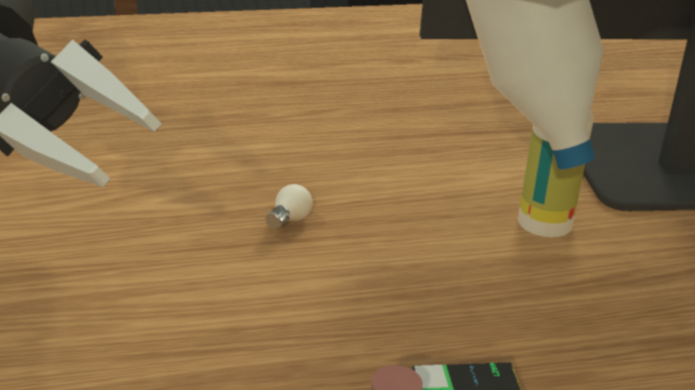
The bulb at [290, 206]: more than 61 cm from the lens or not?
Yes
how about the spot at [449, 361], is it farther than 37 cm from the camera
Yes
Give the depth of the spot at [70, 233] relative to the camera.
98.9 cm
